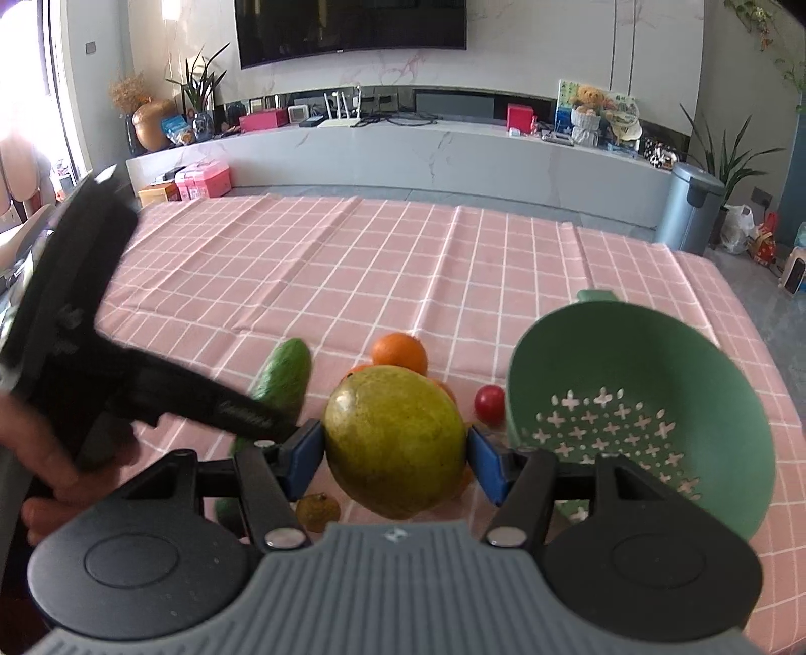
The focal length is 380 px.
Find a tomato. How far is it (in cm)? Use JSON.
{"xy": [491, 410], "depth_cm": 26.0}
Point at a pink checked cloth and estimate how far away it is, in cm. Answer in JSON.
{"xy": [214, 280], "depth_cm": 43.2}
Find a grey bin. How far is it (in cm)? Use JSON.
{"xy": [695, 192], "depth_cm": 100.4}
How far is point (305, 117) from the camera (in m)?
1.77
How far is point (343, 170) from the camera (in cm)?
172.5
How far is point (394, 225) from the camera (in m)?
0.52
